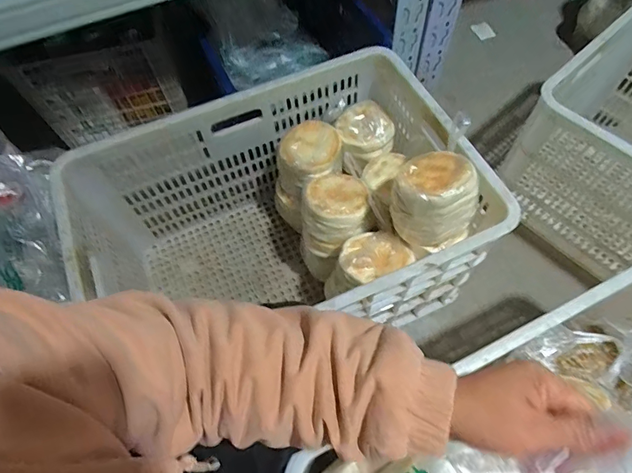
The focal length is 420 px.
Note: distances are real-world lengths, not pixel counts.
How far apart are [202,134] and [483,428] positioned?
2.074 feet

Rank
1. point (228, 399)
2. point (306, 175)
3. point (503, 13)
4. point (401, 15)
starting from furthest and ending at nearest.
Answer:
point (503, 13) > point (401, 15) > point (306, 175) > point (228, 399)

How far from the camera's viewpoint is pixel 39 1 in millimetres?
583

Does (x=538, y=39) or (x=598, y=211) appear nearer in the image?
(x=598, y=211)

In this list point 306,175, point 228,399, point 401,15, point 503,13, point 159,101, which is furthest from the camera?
point 503,13

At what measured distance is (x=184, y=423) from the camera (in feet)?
0.986

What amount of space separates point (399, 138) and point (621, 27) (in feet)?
1.388

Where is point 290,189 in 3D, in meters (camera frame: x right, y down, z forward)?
(-0.050, -0.090, 0.806)

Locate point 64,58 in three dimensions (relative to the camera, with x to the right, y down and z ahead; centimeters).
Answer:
(-50.2, -35.6, 83.5)

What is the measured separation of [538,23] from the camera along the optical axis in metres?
1.206

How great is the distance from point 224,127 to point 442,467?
61.9 cm

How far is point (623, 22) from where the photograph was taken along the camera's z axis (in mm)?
740

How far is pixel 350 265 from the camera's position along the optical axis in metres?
0.641

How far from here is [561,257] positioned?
2.623 ft

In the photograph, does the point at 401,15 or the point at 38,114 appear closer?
the point at 401,15

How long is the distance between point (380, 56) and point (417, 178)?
0.877 ft

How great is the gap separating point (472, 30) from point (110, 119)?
39.09 inches

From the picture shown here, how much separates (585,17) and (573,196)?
651 millimetres

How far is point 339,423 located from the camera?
0.961 ft

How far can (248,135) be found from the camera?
2.550 feet

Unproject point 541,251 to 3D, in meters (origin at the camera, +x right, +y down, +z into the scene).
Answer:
(0.438, 0.029, 0.812)

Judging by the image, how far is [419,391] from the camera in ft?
0.937

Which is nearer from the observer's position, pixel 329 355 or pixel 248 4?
pixel 329 355
